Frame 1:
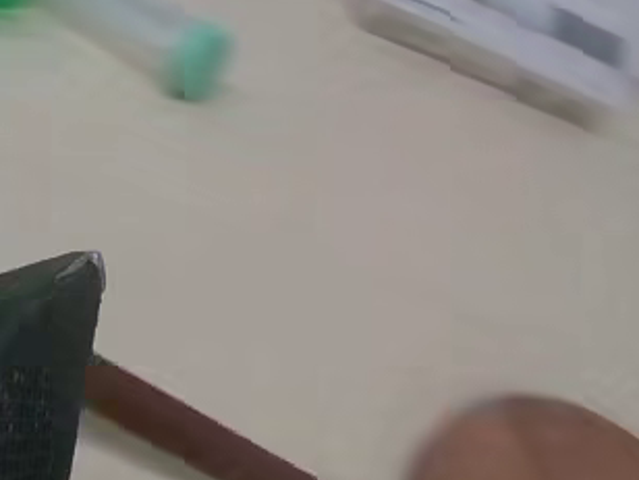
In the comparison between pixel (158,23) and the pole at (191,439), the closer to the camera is the pole at (191,439).
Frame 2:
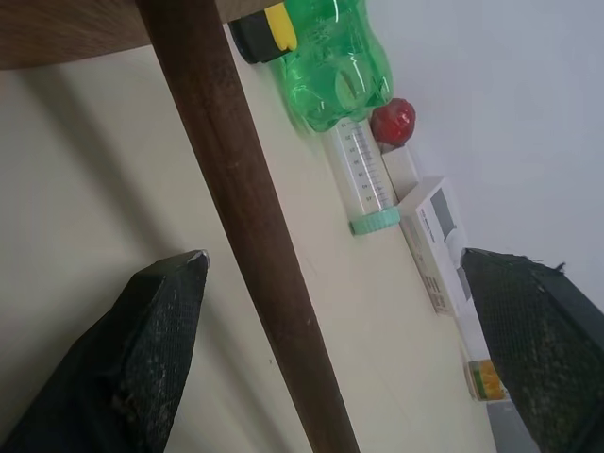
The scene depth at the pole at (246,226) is 7.5 cm.
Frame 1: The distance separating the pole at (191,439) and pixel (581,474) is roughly 13.4 cm.
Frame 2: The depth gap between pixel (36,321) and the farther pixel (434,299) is 44.1 cm.
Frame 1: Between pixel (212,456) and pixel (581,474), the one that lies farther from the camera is pixel (581,474).
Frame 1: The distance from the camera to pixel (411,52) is 51.9 cm.
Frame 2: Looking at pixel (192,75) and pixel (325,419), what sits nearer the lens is pixel (192,75).
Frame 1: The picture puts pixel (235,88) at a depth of 37.9 cm.
